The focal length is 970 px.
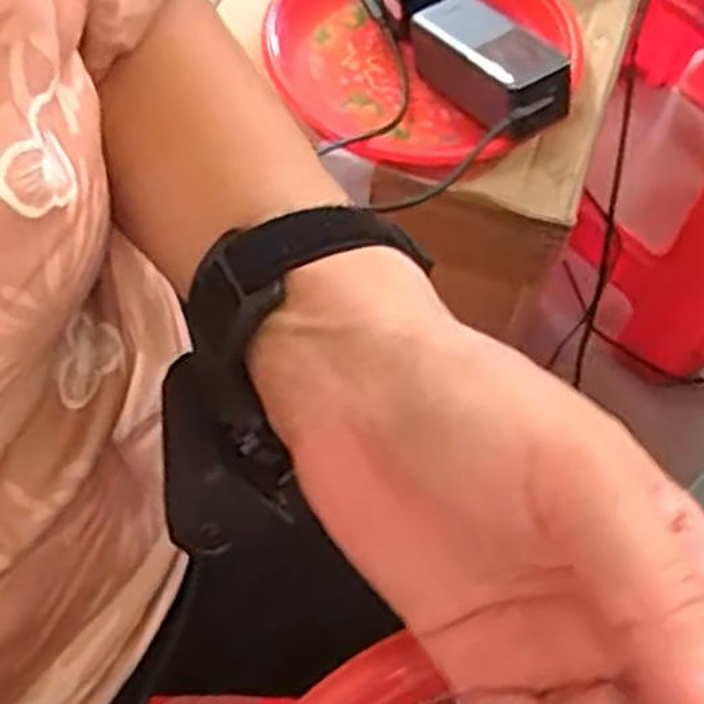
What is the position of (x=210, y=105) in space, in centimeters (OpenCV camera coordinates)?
(-4.4, -7.5, 30.1)

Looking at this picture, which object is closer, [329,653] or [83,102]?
[83,102]

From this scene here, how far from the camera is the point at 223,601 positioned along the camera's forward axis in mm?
548

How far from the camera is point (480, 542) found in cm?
20.9

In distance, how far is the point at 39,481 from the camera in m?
0.30

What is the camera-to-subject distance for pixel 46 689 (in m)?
0.34

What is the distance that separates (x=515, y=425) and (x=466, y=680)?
0.230 feet

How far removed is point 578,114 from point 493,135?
0.288 feet

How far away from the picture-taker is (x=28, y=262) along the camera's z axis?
265mm

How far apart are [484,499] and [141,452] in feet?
0.59

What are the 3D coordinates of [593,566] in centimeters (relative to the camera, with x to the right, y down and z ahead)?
(4.7, 4.2, 18.9)

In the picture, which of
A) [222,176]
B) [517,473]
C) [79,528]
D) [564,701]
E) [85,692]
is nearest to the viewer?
[517,473]

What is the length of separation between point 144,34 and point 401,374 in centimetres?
16.4

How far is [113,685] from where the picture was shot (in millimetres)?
358

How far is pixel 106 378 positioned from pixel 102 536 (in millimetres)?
54

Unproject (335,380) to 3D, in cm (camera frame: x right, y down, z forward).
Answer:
(-0.4, 0.7, 23.1)

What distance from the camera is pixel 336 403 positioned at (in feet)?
0.75

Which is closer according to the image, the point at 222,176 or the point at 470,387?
the point at 470,387

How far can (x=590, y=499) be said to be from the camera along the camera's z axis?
0.623 ft

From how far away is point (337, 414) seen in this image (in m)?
0.23

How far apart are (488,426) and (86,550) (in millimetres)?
173

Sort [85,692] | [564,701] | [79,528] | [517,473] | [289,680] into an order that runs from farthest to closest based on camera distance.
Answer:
[289,680], [85,692], [79,528], [564,701], [517,473]

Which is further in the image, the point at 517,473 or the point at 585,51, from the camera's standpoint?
the point at 585,51
